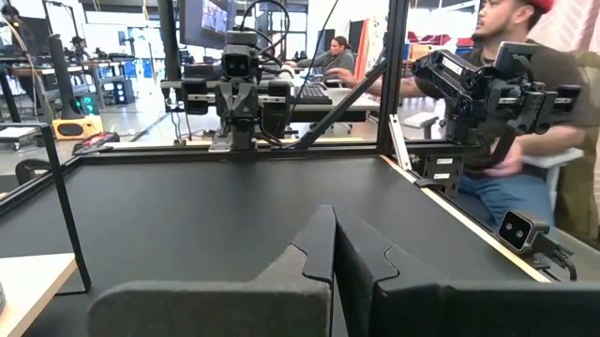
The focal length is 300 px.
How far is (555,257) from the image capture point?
0.363 meters

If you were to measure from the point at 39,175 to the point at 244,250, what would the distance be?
0.475 metres

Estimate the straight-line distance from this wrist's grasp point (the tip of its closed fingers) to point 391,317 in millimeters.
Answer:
59

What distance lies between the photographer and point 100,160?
2.248 ft

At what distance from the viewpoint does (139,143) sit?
2.592 ft

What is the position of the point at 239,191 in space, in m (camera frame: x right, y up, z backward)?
(-0.116, -0.037, -0.564)

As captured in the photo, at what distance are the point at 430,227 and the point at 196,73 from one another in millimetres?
914

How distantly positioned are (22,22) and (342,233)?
477.7 cm

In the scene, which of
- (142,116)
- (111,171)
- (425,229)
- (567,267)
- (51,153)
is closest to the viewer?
(51,153)

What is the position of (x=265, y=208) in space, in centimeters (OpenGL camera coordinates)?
(-6.1, -6.1, -50.7)

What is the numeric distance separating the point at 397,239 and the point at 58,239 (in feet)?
1.531

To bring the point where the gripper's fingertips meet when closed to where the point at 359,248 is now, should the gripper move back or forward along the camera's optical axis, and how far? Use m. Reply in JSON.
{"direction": "back", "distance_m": 0.036}

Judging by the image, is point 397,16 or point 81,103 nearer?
point 397,16

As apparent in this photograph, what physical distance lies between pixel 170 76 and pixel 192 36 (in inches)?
7.30

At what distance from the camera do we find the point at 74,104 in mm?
3488

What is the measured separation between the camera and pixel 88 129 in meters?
3.398

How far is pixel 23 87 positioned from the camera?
3535mm

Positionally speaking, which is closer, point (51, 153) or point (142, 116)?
point (51, 153)

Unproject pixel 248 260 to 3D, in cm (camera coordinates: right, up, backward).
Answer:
(-6.6, -11.1, -37.6)

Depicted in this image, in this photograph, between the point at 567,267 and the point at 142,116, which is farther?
the point at 142,116

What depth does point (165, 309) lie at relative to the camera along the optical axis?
36 millimetres

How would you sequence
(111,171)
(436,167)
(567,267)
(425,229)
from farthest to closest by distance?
(436,167), (111,171), (425,229), (567,267)

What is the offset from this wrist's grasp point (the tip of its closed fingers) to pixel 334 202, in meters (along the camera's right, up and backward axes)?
(0.045, -0.035, -0.421)

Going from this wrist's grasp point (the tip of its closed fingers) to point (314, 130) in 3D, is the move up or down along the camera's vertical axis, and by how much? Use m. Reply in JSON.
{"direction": "up", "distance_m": 0.119}

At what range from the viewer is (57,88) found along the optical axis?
3.603m

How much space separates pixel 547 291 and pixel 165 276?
0.378 metres

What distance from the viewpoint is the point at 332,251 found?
0.237 ft
